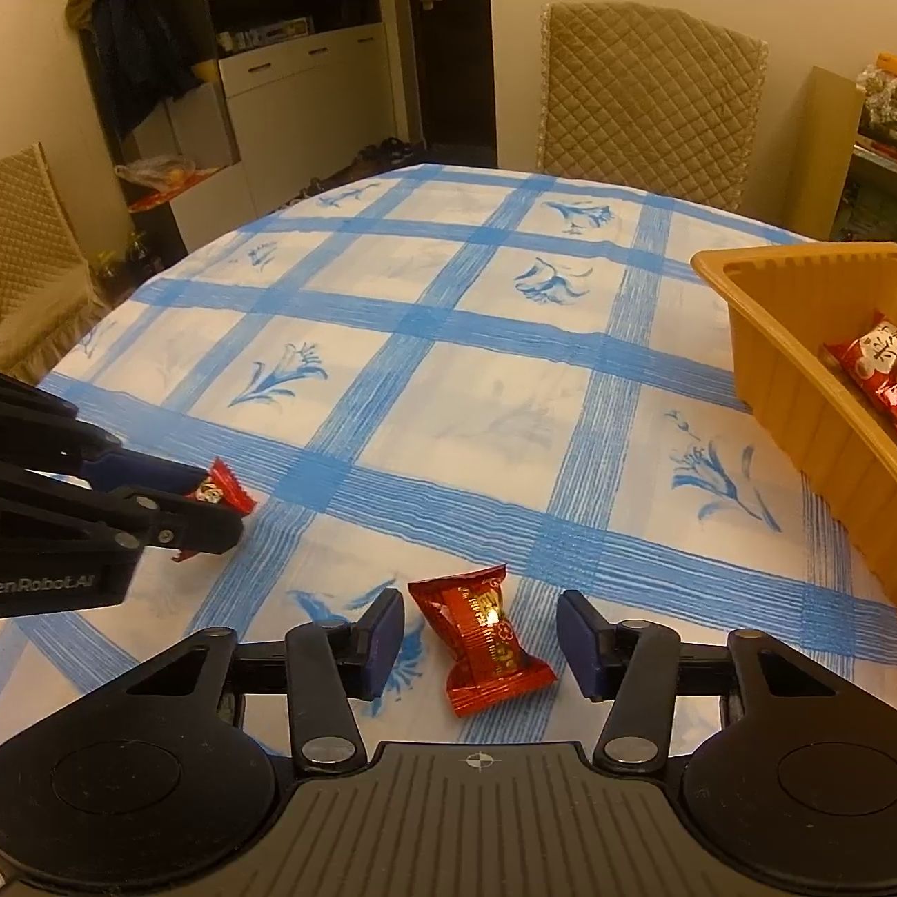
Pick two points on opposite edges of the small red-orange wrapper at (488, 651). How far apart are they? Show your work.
True size ≈ 4.2 cm
Opposite edges: (460, 575), (506, 699)
Size in pixels = √((506 - 460)² + (699 - 575)²) = 132 px
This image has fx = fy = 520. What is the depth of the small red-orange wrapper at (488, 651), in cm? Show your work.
Distance = focal length × true size / size in pixels = 520 × 4.2 / 132 = 16.5 cm
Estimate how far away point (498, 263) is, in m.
0.319
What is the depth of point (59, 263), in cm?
118.1
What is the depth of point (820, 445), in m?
0.177
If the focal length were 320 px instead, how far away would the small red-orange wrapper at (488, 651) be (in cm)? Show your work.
Distance = focal length × true size / size in pixels = 320 × 4.2 / 132 = 10.2 cm
